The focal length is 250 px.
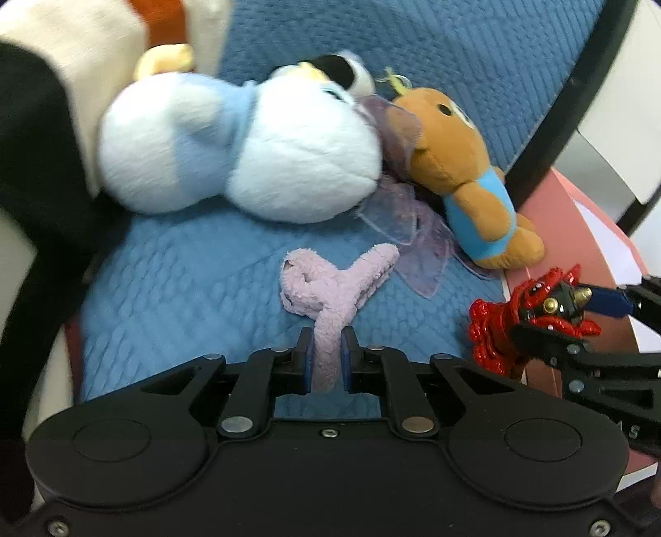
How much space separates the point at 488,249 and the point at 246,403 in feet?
0.785

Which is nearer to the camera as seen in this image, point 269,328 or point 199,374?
point 199,374

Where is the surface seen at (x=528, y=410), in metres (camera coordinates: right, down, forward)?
(0.055, 0.039, 0.047)

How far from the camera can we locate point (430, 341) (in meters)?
0.183

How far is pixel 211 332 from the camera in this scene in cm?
14.1

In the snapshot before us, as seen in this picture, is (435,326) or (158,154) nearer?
(158,154)

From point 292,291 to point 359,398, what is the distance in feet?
0.251

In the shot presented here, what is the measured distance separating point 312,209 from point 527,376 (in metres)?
0.264

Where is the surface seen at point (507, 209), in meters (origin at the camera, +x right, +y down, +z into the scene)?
(0.167, -0.054, 0.193)

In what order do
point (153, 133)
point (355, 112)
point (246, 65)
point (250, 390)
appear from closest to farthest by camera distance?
point (250, 390) < point (153, 133) < point (355, 112) < point (246, 65)

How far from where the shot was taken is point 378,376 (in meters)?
0.087

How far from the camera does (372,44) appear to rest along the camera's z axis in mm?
197

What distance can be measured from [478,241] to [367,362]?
18.4 centimetres

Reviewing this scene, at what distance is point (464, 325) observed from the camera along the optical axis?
20.2cm

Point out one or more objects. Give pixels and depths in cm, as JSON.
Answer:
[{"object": "blue cushion", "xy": [185, 281], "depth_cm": 15.1}, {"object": "white plush", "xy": [231, 145], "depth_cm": 14.1}, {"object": "fuzzy lilac clip", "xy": [331, 285], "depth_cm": 14.3}]

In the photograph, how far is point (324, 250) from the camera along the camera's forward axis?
195 mm

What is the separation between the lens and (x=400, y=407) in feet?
0.199

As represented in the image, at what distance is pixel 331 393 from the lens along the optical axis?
5.53 inches
